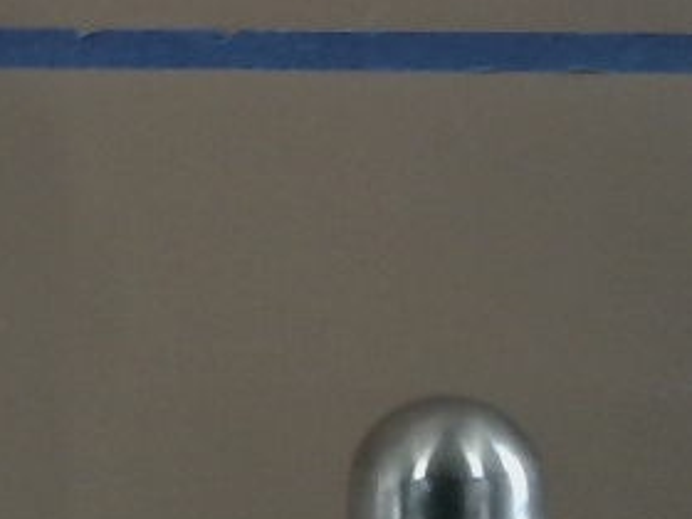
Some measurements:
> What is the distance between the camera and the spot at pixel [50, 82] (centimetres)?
26.9
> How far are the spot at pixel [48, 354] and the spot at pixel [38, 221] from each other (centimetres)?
3.1
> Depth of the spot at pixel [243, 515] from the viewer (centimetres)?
27.0
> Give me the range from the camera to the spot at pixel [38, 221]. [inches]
10.6
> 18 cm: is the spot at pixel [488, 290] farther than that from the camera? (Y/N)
Y.
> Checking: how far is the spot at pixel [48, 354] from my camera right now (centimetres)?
26.9
